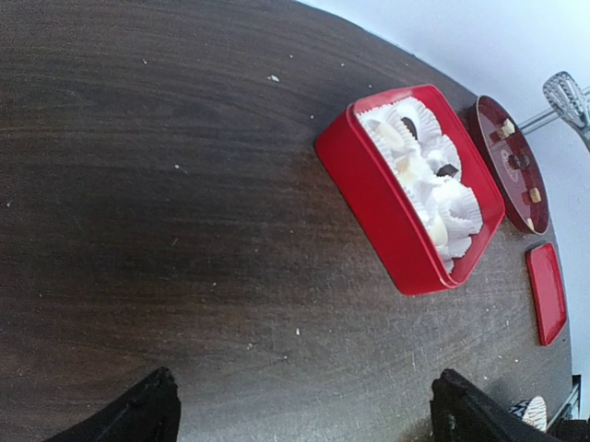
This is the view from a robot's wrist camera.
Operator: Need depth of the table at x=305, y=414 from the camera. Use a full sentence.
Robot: The camera sees the table at x=305, y=414 at a depth of 20.7cm.
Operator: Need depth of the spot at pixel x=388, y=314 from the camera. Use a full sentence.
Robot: The camera sees the spot at pixel x=388, y=314 at a depth of 27.0cm.
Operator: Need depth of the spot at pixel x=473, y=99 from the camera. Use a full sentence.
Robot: The camera sees the spot at pixel x=473, y=99 at a depth of 53.7cm.
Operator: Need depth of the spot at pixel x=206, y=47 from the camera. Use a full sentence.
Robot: The camera sees the spot at pixel x=206, y=47 at a depth of 25.6cm.
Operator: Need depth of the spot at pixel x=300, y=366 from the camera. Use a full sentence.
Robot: The camera sees the spot at pixel x=300, y=366 at a depth of 21.7cm.
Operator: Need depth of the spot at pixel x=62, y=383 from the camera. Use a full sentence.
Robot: The camera sees the spot at pixel x=62, y=383 at a depth of 13.6cm.
